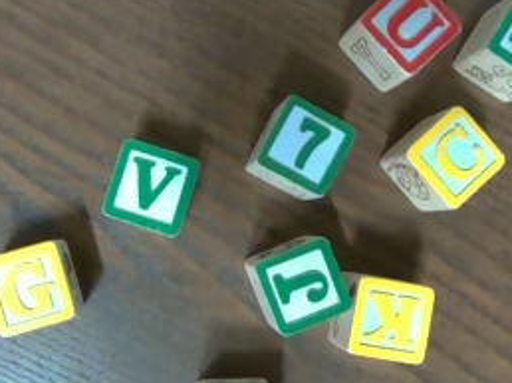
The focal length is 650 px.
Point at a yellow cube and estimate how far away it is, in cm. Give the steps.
Pixel: (26, 274)
Edges: (21, 248), (42, 327)
Apparent size = sqrt((42 - 21)^2 + (327 - 248)^2) = 82 px
Physical size: about 3.0 cm
Distance = focal length * physical size / apparent size = 650 * 3.0 / 82 = 23.8 cm
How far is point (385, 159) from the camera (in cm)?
26.8
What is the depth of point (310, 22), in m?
0.275
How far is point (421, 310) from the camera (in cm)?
24.7
